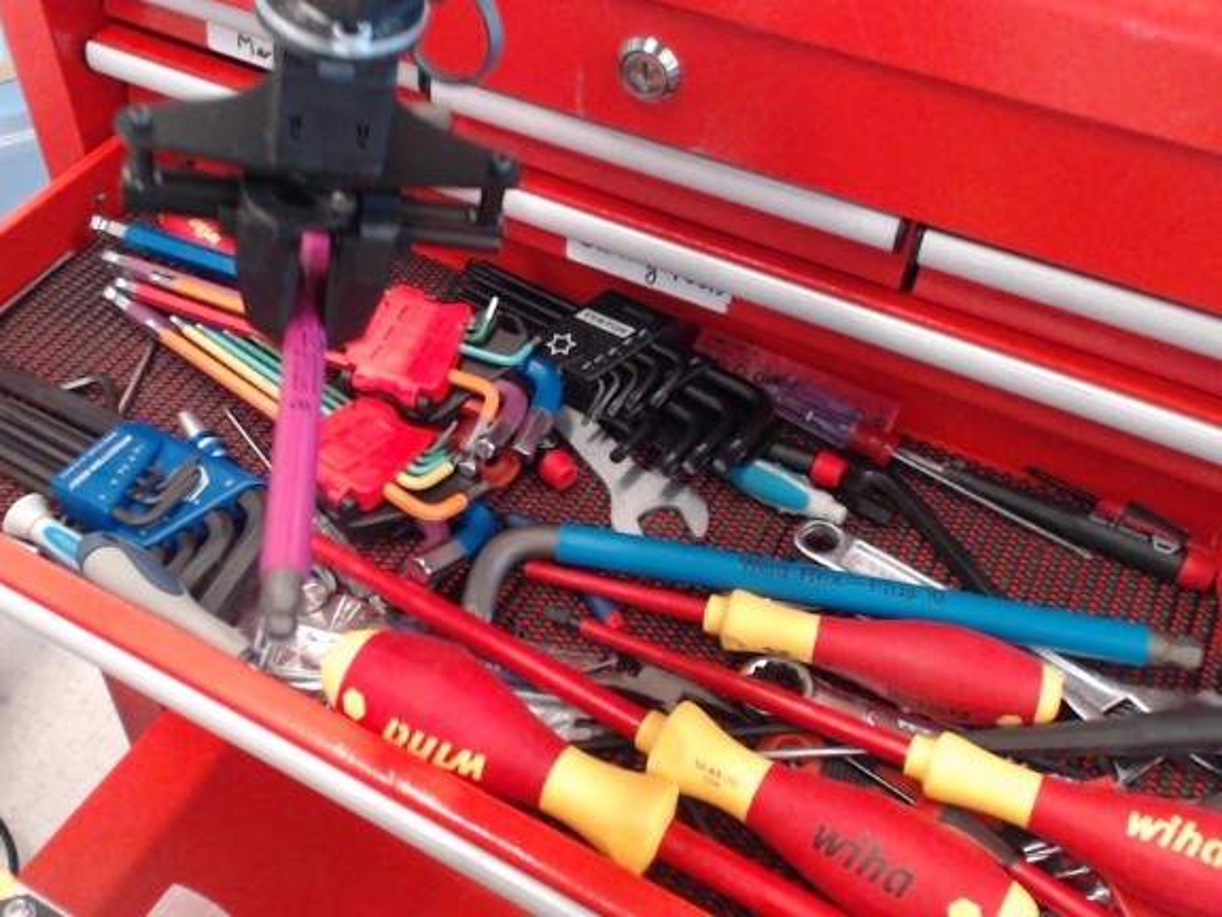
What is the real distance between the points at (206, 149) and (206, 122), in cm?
1.0
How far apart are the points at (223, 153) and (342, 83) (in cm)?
3.8
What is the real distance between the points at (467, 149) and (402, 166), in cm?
2.0
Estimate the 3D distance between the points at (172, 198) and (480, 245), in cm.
8.2
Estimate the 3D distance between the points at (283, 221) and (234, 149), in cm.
2.8
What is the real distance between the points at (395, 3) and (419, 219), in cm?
7.0
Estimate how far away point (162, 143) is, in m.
0.316
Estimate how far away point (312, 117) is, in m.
0.308
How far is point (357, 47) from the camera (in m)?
0.283
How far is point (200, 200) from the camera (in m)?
0.334
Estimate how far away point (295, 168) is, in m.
0.320
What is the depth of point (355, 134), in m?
0.312
